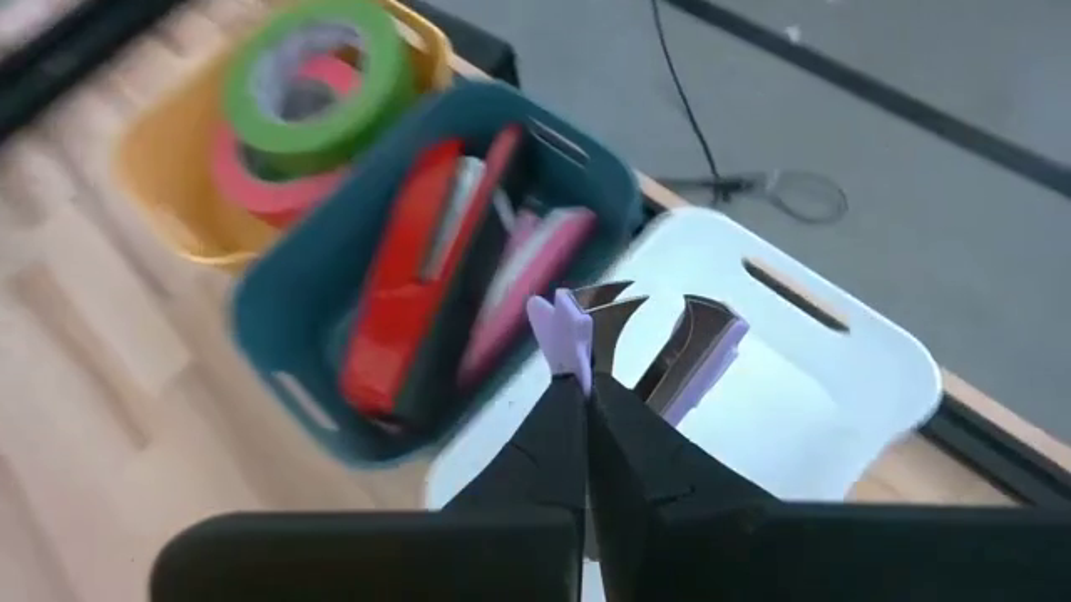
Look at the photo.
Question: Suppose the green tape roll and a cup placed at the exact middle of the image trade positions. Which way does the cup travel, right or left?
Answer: left

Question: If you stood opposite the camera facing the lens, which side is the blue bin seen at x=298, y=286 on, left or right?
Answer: right

